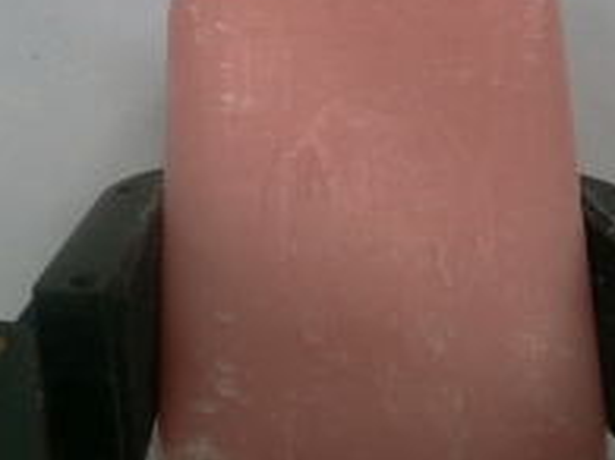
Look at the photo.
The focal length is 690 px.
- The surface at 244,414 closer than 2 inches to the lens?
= No
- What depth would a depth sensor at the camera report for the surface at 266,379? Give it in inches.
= 3
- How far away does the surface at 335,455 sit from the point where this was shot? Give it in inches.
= 3
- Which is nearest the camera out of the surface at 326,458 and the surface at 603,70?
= surface at 326,458
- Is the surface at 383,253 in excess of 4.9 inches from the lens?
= No
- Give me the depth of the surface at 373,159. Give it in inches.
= 3
